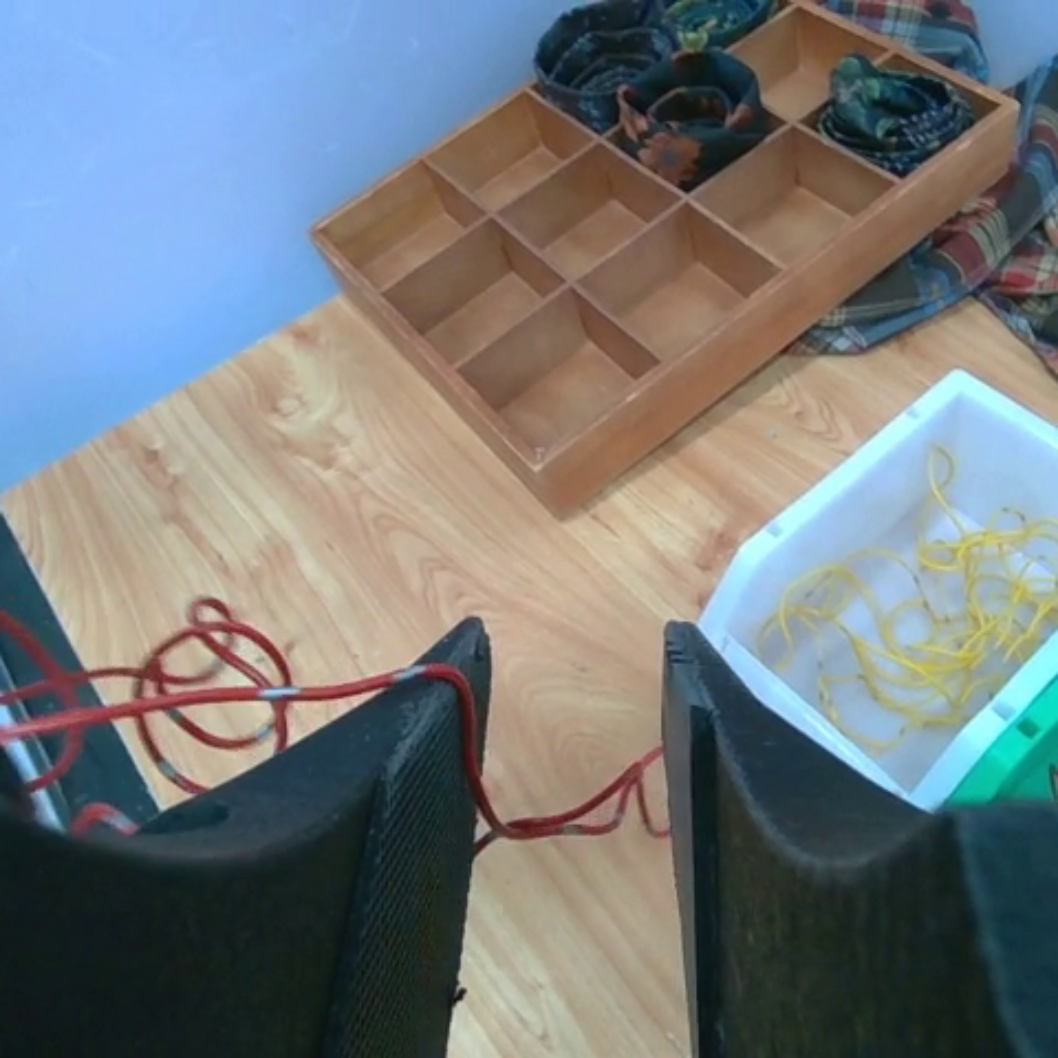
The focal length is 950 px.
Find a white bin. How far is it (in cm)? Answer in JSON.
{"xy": [1032, 472], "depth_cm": 42.0}
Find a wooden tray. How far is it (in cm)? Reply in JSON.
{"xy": [583, 296], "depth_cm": 52.1}
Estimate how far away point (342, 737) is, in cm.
9.6
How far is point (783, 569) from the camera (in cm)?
40.8
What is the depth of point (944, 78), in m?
0.551
